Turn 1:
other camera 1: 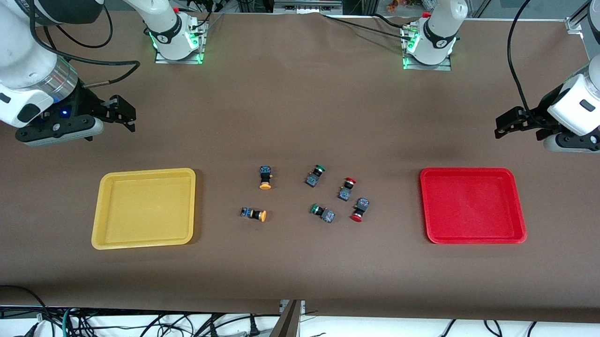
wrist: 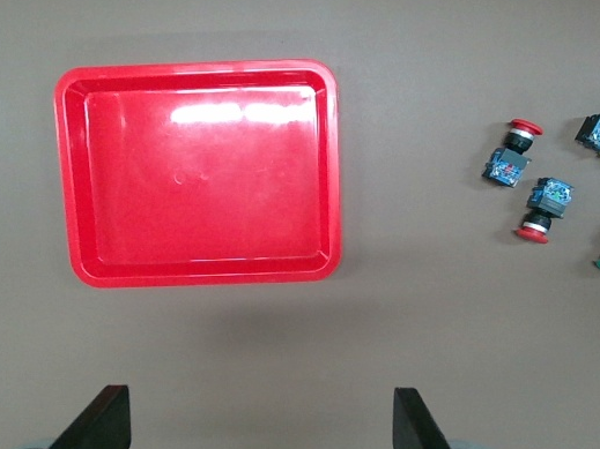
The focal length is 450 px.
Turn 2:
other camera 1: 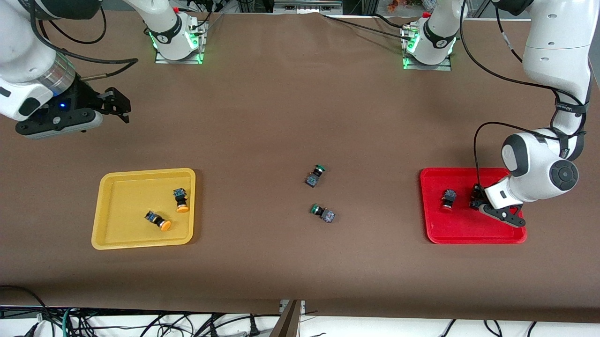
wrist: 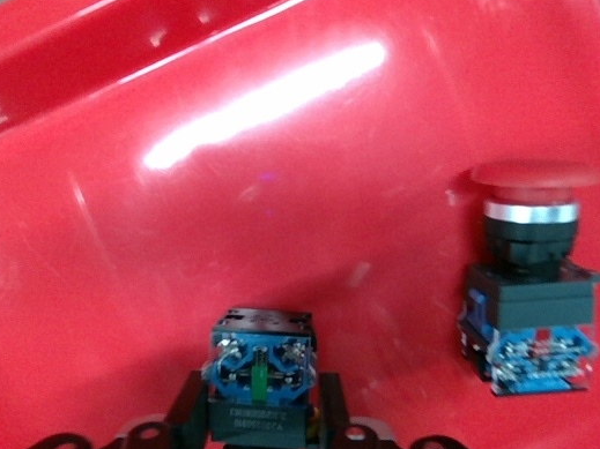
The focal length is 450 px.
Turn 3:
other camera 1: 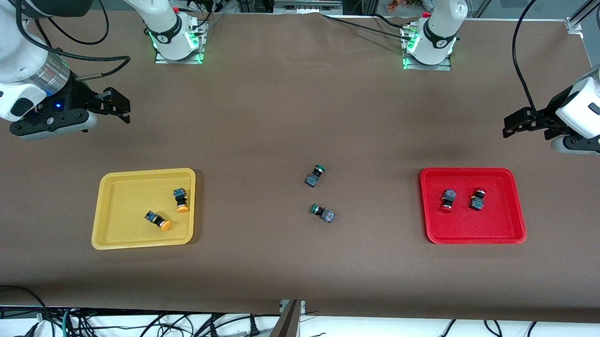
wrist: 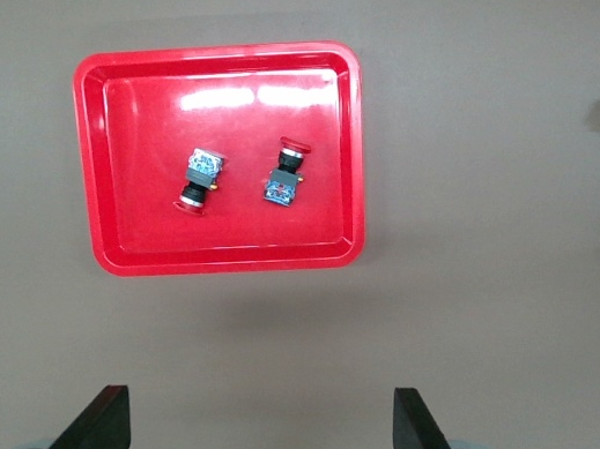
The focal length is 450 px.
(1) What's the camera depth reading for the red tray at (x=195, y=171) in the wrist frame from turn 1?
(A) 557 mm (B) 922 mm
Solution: (A) 557 mm
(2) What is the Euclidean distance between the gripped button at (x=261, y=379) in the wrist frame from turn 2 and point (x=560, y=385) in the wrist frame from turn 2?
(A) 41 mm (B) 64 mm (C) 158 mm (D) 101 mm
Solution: (D) 101 mm
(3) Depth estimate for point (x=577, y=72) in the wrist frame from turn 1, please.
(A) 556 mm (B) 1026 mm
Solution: (A) 556 mm
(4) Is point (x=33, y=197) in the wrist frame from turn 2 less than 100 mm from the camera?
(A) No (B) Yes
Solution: (A) No
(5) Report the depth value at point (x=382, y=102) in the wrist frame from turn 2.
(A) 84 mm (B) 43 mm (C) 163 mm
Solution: (C) 163 mm
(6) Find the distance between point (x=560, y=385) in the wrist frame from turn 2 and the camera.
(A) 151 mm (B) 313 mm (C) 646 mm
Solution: (A) 151 mm
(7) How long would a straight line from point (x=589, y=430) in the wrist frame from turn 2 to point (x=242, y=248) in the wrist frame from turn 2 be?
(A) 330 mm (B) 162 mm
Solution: (B) 162 mm
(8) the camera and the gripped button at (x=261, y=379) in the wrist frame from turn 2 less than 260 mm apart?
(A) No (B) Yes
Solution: (B) Yes
